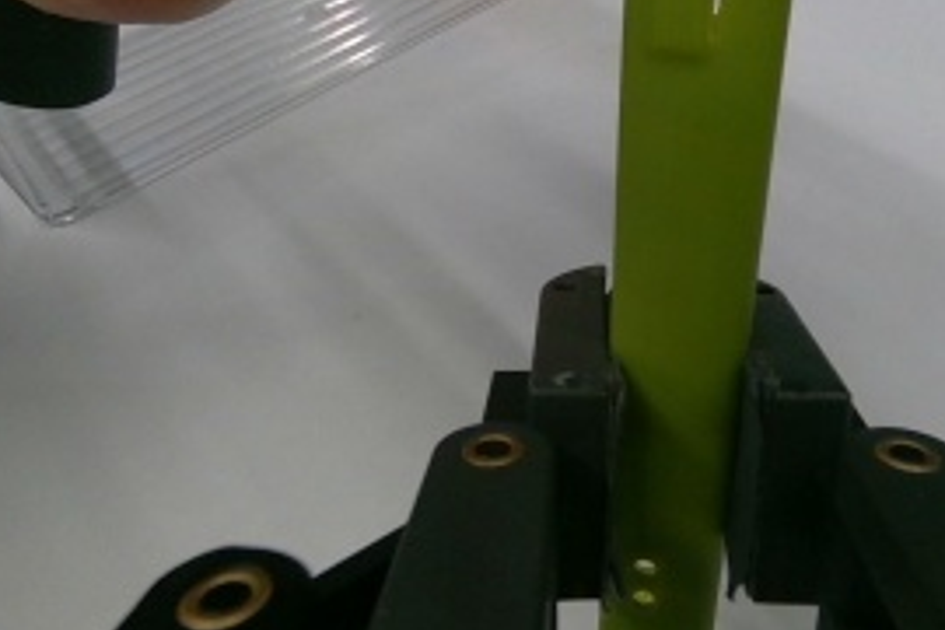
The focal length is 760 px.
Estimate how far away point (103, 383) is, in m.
0.21
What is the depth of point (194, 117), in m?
0.28
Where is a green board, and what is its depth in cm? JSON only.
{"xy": [670, 222], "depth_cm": 7.5}
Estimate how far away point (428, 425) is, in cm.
19.1
